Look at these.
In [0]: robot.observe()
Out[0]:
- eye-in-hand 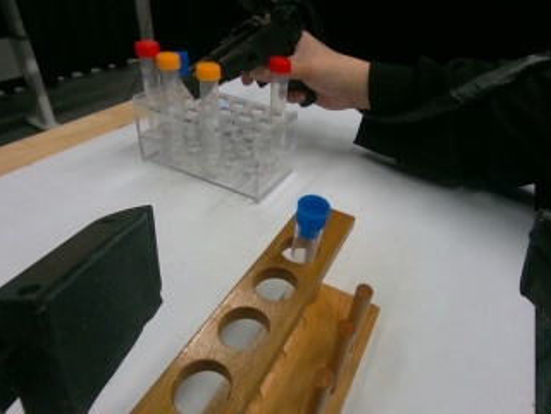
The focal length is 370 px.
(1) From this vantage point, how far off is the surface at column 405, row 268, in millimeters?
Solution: 321 mm
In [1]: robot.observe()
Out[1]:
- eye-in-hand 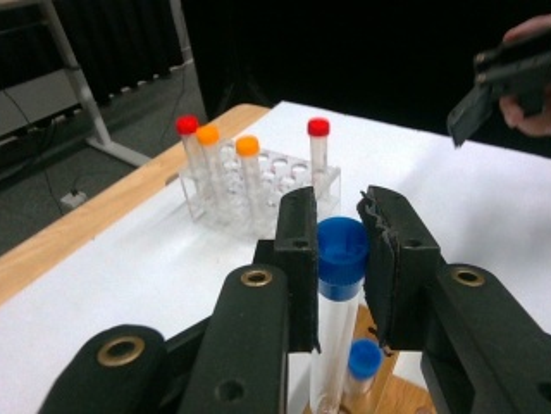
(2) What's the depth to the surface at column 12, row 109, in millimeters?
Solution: 1513 mm
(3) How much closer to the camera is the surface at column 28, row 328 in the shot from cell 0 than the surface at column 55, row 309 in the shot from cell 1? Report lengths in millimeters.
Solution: 309 mm
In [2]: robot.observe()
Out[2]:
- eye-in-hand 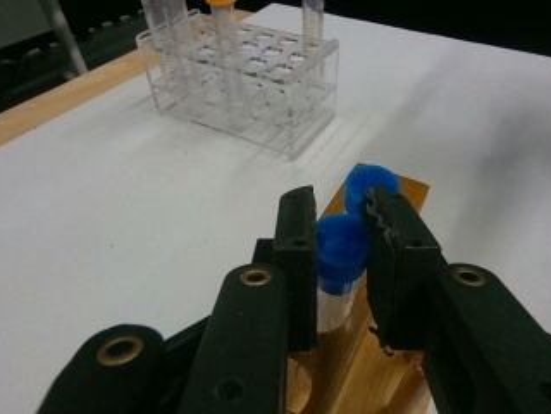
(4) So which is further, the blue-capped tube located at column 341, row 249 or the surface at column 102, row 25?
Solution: the surface at column 102, row 25
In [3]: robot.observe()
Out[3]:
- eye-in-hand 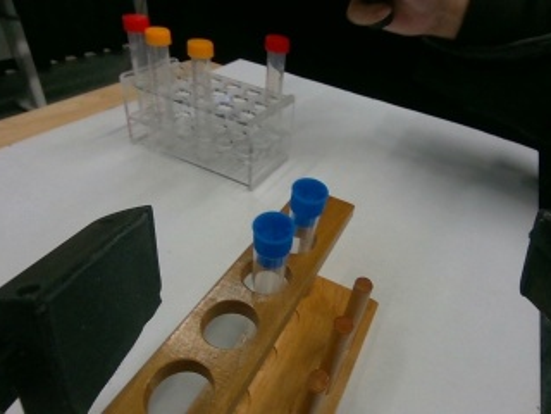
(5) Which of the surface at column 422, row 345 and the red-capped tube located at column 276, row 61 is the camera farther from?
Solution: the red-capped tube located at column 276, row 61
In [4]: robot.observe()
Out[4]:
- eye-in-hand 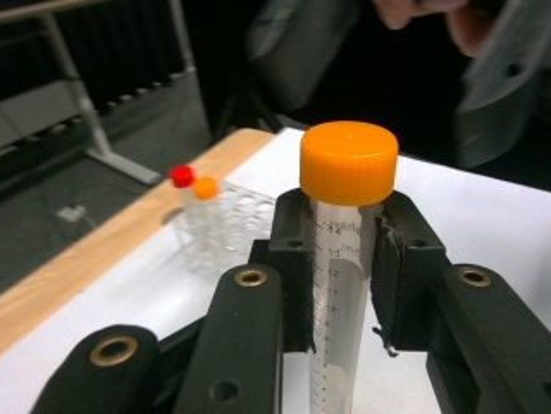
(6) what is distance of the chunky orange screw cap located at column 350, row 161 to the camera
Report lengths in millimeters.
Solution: 69 mm
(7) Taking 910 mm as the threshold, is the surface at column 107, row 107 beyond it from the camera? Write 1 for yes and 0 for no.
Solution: 1
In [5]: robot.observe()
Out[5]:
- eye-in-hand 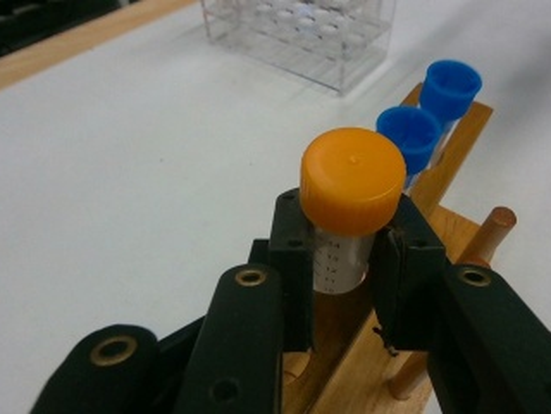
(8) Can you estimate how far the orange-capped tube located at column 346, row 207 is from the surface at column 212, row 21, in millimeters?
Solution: 364 mm
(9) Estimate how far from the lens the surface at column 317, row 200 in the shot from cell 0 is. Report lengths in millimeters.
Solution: 184 mm
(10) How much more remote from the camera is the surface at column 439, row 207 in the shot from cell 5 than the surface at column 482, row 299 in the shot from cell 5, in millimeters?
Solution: 149 mm
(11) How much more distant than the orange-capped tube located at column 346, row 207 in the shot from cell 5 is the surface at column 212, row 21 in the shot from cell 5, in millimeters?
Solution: 306 mm
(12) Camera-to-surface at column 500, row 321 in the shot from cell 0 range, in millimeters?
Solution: 278 mm
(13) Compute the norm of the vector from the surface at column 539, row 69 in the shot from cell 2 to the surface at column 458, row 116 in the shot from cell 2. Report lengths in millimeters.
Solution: 156 mm
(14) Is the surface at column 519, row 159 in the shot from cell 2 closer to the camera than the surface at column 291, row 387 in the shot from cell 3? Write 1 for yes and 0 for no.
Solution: 0
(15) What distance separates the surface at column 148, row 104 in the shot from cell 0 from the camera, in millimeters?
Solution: 392 mm
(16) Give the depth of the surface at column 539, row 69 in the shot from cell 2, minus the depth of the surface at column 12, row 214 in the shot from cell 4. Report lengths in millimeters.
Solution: -1171 mm
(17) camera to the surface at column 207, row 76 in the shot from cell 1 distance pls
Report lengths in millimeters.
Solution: 1594 mm
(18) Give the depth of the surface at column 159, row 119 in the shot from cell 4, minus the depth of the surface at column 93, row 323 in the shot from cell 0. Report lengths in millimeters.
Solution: 2067 mm
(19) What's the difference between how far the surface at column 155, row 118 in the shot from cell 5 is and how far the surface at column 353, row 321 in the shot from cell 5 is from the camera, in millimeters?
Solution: 211 mm
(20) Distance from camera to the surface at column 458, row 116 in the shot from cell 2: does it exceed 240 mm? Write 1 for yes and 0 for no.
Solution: 1
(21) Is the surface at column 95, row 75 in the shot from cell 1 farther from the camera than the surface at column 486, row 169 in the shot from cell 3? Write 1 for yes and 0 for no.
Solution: 1
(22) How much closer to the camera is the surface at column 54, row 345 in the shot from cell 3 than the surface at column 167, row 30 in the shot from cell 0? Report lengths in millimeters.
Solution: 1439 mm
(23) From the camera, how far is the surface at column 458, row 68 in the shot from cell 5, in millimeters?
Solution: 107 mm
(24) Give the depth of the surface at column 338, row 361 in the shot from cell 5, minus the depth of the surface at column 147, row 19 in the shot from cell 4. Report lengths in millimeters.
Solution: -2201 mm
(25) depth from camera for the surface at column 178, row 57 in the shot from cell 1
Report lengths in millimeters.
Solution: 2607 mm
